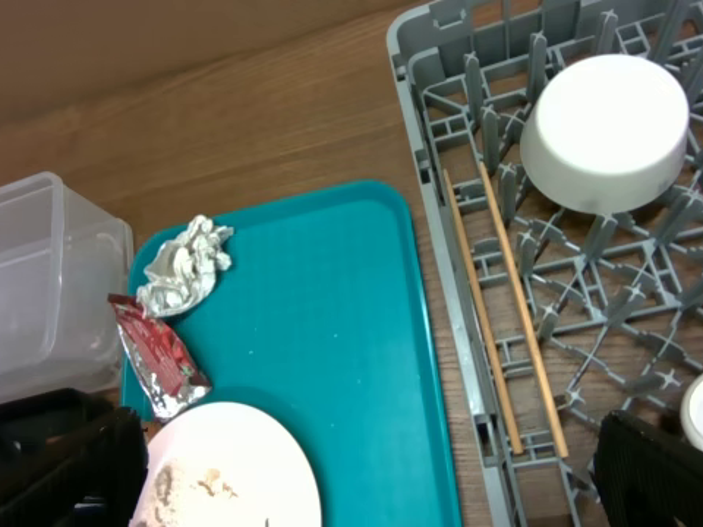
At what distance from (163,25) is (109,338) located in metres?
0.353

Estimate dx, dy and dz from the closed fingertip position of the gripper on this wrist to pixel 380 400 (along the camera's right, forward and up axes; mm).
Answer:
(21, 301, -80)

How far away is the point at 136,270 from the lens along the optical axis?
0.510 metres

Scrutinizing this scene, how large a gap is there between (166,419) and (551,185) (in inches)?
15.17

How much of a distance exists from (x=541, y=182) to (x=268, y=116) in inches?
12.50

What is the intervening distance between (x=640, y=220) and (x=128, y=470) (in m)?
0.391

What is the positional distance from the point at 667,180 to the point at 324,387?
12.19 inches

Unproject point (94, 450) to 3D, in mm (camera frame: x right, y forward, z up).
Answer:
(-42, 80, -31)

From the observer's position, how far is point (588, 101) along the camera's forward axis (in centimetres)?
32.4

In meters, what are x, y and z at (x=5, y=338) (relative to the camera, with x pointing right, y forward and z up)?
(-0.389, 0.545, -0.085)

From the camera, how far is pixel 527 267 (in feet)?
1.199

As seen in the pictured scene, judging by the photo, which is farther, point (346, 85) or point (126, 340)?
point (346, 85)

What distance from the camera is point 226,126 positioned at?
55.3cm

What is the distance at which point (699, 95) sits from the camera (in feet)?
1.243

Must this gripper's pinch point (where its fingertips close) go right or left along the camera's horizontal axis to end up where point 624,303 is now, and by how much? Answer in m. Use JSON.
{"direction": "right", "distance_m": 0.186}

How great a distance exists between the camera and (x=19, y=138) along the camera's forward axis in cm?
66.5

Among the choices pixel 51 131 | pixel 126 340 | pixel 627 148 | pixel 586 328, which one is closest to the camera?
pixel 627 148

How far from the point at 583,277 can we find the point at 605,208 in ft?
0.194

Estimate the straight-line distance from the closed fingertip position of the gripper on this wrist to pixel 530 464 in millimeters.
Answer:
291

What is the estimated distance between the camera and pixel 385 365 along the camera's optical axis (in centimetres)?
40.4

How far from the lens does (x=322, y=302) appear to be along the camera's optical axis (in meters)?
0.441

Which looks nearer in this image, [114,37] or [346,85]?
[346,85]

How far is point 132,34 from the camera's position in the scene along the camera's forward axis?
1.823ft

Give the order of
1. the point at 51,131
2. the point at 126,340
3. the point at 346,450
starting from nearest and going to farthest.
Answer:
the point at 346,450, the point at 126,340, the point at 51,131

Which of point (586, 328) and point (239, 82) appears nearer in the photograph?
point (586, 328)

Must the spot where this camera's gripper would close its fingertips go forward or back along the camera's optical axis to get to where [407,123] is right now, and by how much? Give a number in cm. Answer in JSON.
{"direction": "forward", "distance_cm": 26.3}

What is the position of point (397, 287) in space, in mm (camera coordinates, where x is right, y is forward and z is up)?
(41, 422, -21)
